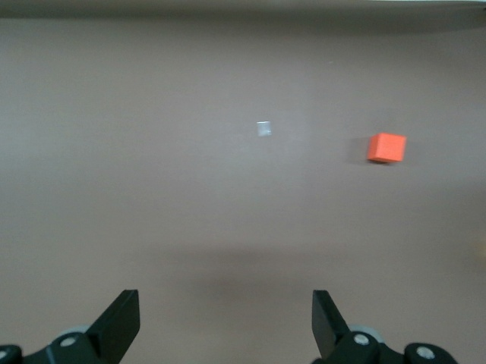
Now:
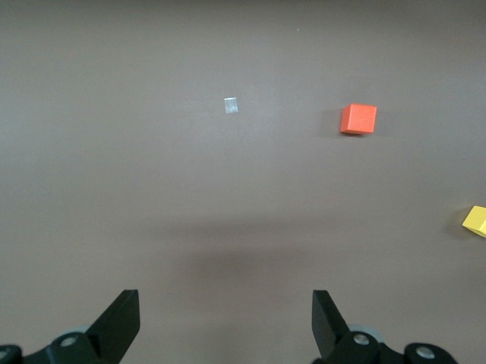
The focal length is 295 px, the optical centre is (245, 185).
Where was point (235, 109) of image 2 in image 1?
[268, 132]
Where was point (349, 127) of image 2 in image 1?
[378, 154]
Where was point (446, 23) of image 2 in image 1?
[472, 62]
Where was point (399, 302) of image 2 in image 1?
[423, 335]
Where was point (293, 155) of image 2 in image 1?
[321, 179]
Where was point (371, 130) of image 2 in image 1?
[400, 158]
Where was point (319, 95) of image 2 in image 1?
[349, 124]
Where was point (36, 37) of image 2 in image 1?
[89, 58]
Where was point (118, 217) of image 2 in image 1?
[147, 229]
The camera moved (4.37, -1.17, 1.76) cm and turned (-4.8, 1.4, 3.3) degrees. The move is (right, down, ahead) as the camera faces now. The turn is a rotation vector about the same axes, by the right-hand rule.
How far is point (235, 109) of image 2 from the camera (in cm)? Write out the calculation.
In image 1: (268, 132)
Lens distortion: small
Without the rotation = (268, 132) rotated by (4.8, -1.4, -3.3) degrees = (257, 105)
Shift in x = 257 - 235 = 22 px
Pixels from centre = 257 - 245 = 12 px
Depth = (focal length * move right - pixels from centre * move ahead) / shift = (295 * 4.37 - 12 * 1.76) / 22 = (1289.15 - 21.12) / 22 = 1268.03 / 22 = 57.6 cm
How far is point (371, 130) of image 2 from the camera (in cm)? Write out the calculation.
In image 1: (400, 158)
Lens distortion: small
Without the rotation = (400, 158) rotated by (4.8, -1.4, -3.3) degrees = (390, 125)
Shift in x = 390 - 371 = 19 px
Pixels from centre = 390 - 245 = 145 px
Depth = (focal length * move right - pixels from centre * move ahead) / shift = (295 * 4.37 - 145 * 1.76) / 19 = (1289.15 - 255.2) / 19 = 1033.95 / 19 = 54.4 cm
